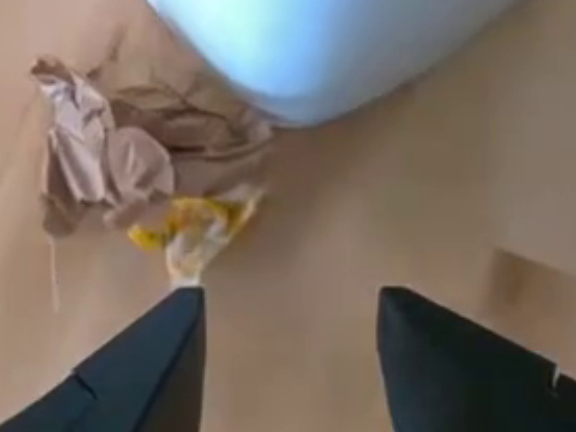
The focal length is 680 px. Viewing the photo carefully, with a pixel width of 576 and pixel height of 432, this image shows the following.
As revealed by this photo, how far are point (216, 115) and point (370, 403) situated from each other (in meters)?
0.113

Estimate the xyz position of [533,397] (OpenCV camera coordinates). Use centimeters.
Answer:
(2.4, 1.8, 7.1)

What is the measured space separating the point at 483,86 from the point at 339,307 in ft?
0.318

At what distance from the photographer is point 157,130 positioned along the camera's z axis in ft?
0.776

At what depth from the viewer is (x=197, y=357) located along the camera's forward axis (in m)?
0.090

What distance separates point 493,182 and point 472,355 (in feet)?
0.574

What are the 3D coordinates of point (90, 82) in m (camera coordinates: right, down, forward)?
(-0.072, -0.049, 0.241)

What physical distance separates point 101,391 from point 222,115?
183 mm

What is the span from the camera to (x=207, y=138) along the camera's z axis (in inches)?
9.40

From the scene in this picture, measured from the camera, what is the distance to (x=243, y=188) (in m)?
0.237

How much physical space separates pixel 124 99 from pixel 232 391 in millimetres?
110

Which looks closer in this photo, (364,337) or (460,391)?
(460,391)

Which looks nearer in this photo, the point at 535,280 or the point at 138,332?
the point at 138,332

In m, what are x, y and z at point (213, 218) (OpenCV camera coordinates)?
(-0.026, 0.001, 0.233)

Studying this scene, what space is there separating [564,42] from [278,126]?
0.111 m

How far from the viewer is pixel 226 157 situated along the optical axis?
9.34 inches

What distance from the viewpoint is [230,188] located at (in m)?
0.236

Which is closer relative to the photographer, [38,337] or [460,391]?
[460,391]

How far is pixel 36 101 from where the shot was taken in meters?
0.240

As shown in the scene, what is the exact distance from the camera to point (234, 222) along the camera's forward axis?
23.5 centimetres

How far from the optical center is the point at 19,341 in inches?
8.83
